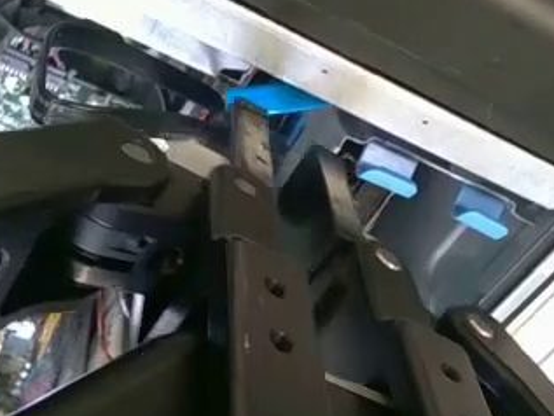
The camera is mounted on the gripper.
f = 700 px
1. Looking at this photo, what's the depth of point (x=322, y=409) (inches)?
3.1 in
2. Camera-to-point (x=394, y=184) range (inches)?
7.2 in
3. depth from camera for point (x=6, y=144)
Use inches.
3.7 in
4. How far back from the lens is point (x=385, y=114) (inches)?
6.2 in
